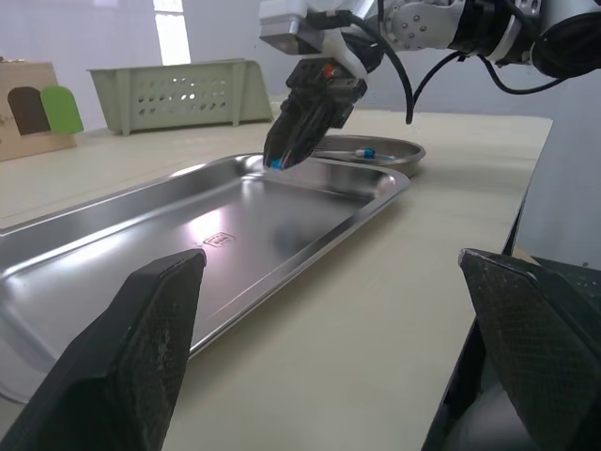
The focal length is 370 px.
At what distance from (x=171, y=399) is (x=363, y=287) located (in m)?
0.150

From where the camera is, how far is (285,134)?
35.0cm

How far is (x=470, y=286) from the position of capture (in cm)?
9.8

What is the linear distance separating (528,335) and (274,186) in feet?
1.035

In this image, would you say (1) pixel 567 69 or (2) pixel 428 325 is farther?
(1) pixel 567 69

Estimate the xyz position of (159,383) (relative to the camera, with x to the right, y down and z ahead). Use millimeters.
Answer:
(-27, 30, 69)

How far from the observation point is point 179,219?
0.313m

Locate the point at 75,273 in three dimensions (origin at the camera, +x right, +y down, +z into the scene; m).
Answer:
(-0.147, 0.031, 0.238)

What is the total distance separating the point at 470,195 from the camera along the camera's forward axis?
13.11 inches

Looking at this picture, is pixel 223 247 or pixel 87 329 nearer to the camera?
pixel 87 329

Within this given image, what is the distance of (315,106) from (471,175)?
0.181 meters

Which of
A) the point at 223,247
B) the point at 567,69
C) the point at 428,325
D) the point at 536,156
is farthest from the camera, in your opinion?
the point at 536,156

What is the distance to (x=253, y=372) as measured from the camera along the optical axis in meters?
0.157

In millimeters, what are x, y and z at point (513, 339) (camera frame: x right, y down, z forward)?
(45, 24, 78)

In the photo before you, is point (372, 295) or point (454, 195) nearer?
point (372, 295)

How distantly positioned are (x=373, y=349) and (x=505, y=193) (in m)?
0.244

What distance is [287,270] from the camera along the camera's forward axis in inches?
7.37

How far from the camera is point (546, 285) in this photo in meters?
0.071

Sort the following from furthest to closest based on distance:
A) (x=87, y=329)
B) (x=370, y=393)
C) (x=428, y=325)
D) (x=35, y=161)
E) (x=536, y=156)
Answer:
(x=35, y=161) > (x=536, y=156) > (x=428, y=325) > (x=370, y=393) > (x=87, y=329)

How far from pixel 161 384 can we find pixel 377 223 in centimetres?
23.4

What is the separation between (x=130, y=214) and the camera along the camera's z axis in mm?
311

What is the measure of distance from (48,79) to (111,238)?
424 millimetres

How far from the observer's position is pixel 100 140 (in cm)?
64.5
